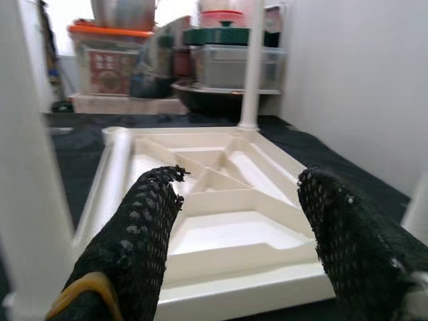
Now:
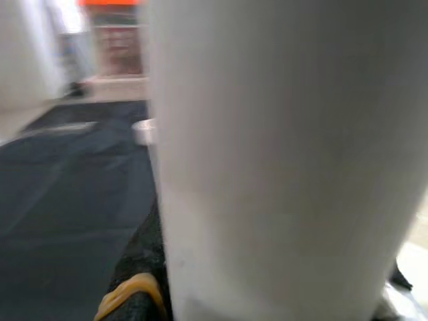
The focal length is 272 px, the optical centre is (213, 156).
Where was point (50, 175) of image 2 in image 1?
hidden
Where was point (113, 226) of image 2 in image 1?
[81, 194]
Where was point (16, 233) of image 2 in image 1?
out of view
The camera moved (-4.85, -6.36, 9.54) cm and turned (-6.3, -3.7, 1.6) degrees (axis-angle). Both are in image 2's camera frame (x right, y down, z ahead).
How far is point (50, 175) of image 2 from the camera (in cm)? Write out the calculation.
In image 1: hidden, so can't triangulate
Depth ≈ 40.7 cm
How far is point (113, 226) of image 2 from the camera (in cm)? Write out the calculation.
In image 1: (81, 194)
Lens distortion: small
With the camera's turn undone = (81, 194) rotated by (6.3, 3.7, -1.6) degrees = (104, 166)
Disparity in y = 166 - 226 = -60 px
Pixels from centre = 166 - 156 = 10 px
Depth = (focal length × move down - pixels from centre × move ahead) / disparity = (272 × (-6.36) - 10 × 9.54) / (-60) = (-1729.92 - 95.4) / (-60) = -1825.32 / (-60) = 30.4 cm
